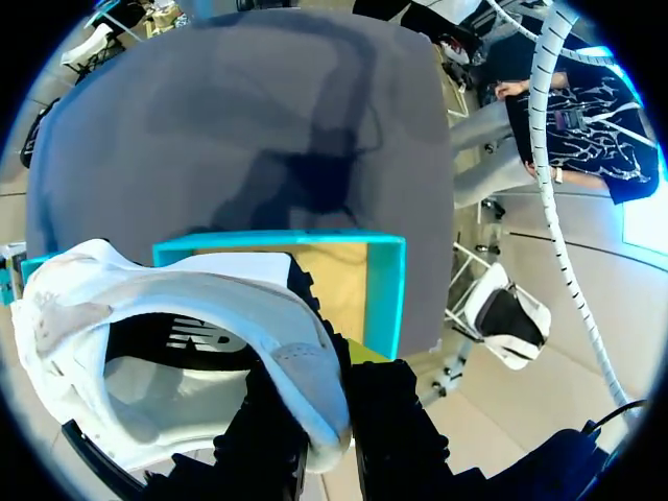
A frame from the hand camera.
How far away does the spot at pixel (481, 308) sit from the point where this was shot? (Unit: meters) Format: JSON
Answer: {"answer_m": 1.039}
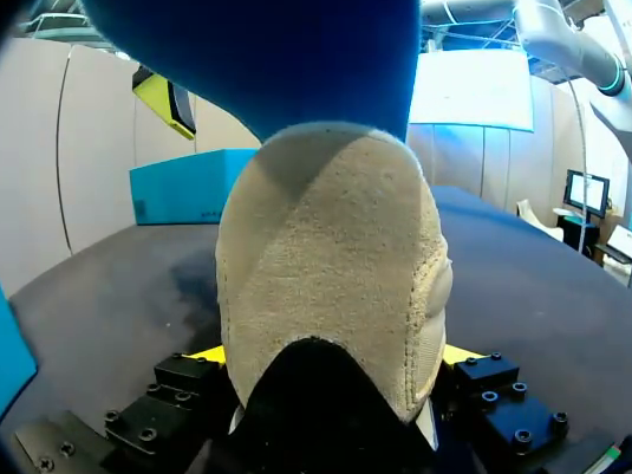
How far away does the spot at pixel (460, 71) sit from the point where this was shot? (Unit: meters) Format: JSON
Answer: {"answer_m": 1.373}
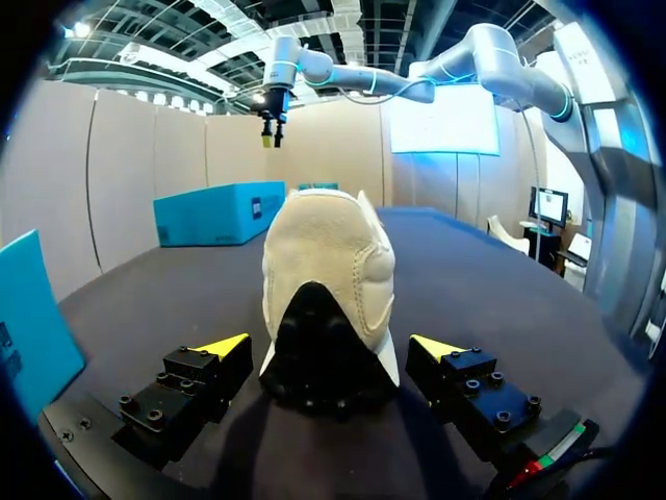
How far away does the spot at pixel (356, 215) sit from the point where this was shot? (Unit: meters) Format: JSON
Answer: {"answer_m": 0.093}
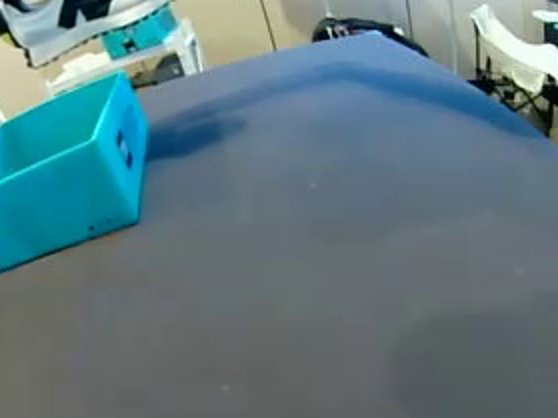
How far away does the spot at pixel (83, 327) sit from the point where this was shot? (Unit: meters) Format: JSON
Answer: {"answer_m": 0.426}
